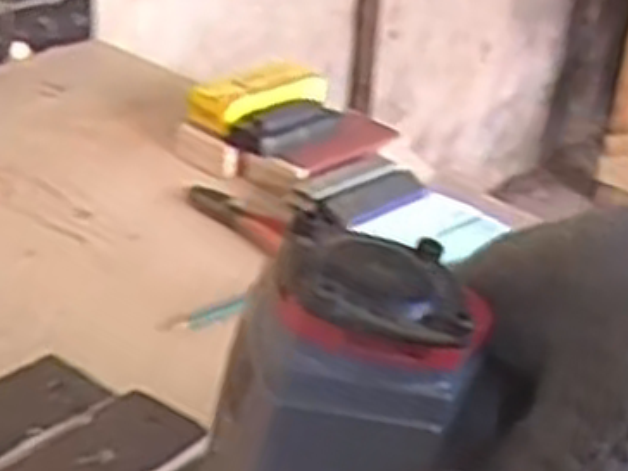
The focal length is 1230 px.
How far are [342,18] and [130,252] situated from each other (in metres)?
0.81

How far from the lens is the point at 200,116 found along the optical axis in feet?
3.55

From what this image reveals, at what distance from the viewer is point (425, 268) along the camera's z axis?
0.34 meters

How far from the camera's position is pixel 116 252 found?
0.98m

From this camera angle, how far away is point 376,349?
309 mm

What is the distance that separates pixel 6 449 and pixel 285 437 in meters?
0.35

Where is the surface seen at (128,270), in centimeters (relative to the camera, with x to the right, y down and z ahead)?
(-14.4, 2.7, 95.5)

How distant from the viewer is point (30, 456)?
2.031 feet

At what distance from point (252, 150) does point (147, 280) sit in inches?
7.32

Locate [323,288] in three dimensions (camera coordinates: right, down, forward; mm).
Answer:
(2, 13, 309)

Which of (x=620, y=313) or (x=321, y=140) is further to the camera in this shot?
(x=321, y=140)

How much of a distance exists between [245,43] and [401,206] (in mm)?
677

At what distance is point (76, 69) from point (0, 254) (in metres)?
0.32

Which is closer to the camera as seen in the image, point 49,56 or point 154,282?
point 154,282

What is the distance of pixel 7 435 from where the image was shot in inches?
25.07

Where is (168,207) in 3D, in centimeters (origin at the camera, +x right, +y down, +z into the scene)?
(-12.2, -2.3, 103.3)

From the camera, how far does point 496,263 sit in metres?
0.35

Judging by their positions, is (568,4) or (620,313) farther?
(568,4)

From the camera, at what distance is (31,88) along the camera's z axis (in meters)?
1.21

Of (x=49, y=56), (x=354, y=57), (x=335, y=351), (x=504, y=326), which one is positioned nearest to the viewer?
(x=335, y=351)

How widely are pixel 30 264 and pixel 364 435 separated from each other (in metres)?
0.68

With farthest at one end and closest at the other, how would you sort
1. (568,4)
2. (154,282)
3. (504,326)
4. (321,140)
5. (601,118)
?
(601,118), (568,4), (321,140), (154,282), (504,326)

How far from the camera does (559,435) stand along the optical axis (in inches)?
12.75
